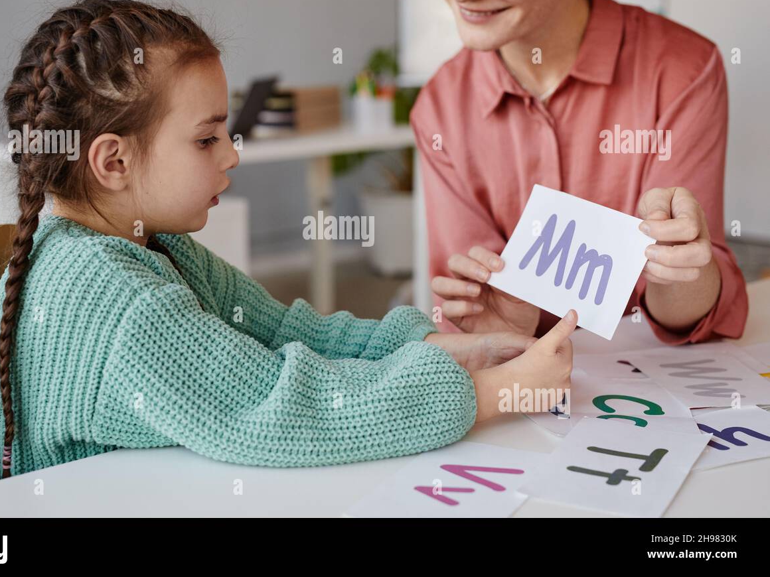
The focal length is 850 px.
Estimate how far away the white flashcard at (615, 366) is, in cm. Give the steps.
Opposite edges: (573, 372), (647, 377)
True size ≈ 9.6 cm
Apparent size = √((647 − 573)² + (377 − 372)²) = 74 px
Distance from the camera = focal length × true size ÷ apparent size = 850 × 9.6 ÷ 74 = 110.3 cm
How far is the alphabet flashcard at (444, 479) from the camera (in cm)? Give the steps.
Opposite edges: (344, 516), (542, 454)
True size ≈ 18.9 cm
Apparent size = √((542 − 344)² + (516 − 454)²) = 207 px
Distance from the camera = focal length × true size ÷ apparent size = 850 × 18.9 ÷ 207 = 77.6 cm
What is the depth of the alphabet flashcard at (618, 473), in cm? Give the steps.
Opposite edges: (525, 490), (709, 437)
True size ≈ 18.0 cm
Apparent size = √((709 − 525)² + (490 − 437)²) = 191 px
Distance from the camera = focal length × true size ÷ apparent size = 850 × 18.0 ÷ 191 = 80.1 cm
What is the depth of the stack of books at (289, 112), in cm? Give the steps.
Opposite edges: (251, 129), (341, 118)
True size ≈ 35.5 cm
Apparent size = √((341 − 251)² + (129 − 118)²) = 91 px
Distance from the camera = focal length × true size ÷ apparent size = 850 × 35.5 ÷ 91 = 331.6 cm
